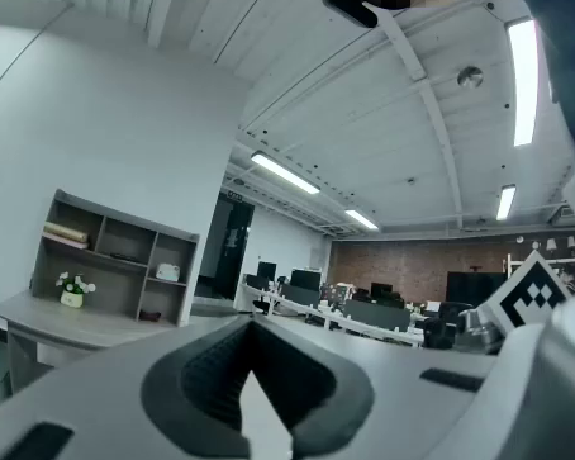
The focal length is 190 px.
Prompt: What's the depth of the grey desk seen at (82, 327) in this frame?
Response: 44.0 centimetres

Prompt: how far away is the grey desk seen at (82, 327) from the surface at (272, 65)
Response: 198.6 centimetres

Prompt: Find the depth of the surface at (324, 151).
Response: 225.9 centimetres

Prompt: Of the surface at (272, 65) and the surface at (127, 249), which one is farther from the camera?
Response: the surface at (272, 65)

Prompt: Which is closest to the camera between the surface at (76, 249) and the surface at (124, 161)?
Response: the surface at (76, 249)

Prompt: Kindly provide the distance between the surface at (372, 134) and the surface at (324, 151).
Response: 60.0 centimetres

Prompt: Which sits closer to the camera, the surface at (184, 303) or the surface at (372, 134), in this frame?
Response: the surface at (184, 303)

